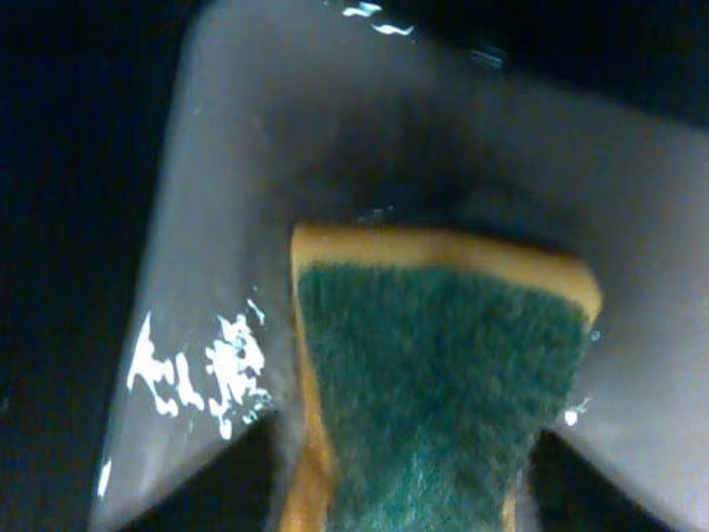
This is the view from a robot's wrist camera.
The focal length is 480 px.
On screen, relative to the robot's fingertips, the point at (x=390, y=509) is lower.
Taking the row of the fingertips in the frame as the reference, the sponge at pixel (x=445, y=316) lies above it.
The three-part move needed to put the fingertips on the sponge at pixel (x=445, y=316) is 8mm to the right, 30mm up and 4mm back.
